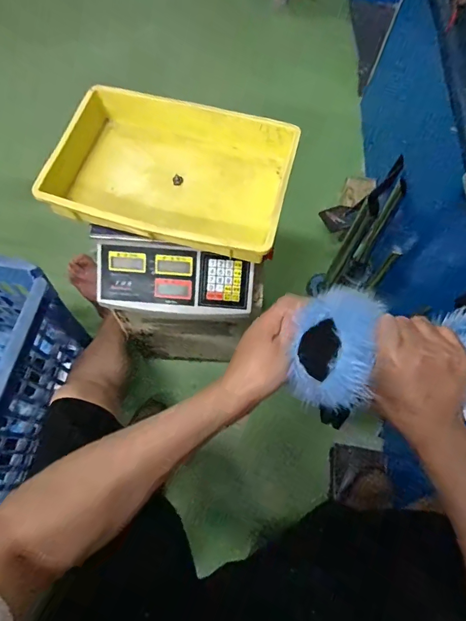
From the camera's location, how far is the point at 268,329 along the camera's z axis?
0.394 meters

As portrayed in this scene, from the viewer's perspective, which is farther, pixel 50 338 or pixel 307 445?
pixel 307 445

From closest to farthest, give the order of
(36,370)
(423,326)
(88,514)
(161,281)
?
(88,514)
(423,326)
(161,281)
(36,370)

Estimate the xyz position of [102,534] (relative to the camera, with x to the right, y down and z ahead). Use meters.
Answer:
(-0.116, 0.200, 0.338)

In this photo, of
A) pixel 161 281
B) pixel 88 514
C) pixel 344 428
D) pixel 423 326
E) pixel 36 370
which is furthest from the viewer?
pixel 344 428

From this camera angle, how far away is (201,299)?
64.2 centimetres

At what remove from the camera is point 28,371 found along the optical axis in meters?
0.706

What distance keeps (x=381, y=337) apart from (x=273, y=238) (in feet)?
0.761

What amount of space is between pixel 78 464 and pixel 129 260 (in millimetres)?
365

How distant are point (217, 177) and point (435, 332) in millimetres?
439

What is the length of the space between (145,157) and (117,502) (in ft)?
1.782

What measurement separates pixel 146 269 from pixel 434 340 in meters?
0.443

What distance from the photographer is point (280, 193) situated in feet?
1.840

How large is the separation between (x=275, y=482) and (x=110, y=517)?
731 millimetres

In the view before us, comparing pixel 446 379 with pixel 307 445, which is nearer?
pixel 446 379

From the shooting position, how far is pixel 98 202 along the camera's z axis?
58.8cm

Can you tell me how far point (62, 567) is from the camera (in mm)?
319

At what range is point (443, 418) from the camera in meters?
0.349

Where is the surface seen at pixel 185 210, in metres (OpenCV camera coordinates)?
(-0.080, -0.167, 0.633)

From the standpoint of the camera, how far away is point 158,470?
35.2cm

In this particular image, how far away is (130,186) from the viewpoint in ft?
2.046

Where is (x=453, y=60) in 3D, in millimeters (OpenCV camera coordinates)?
(475, -539, 815)
